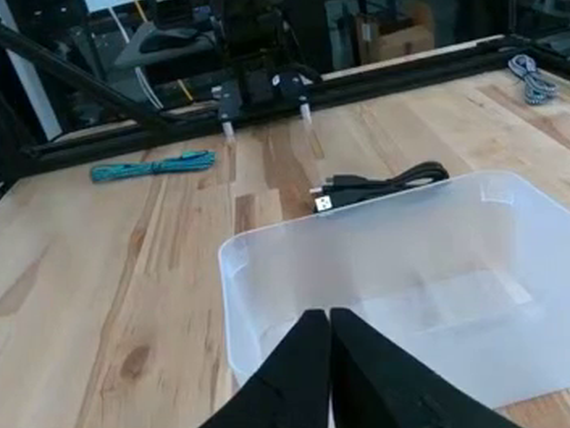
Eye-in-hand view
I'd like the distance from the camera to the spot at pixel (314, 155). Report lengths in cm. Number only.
59.6
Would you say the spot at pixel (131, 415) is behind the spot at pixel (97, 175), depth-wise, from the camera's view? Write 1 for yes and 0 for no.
0
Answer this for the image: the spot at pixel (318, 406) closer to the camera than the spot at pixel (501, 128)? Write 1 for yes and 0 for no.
1
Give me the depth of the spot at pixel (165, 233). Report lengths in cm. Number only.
49.9
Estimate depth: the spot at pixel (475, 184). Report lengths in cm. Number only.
33.7
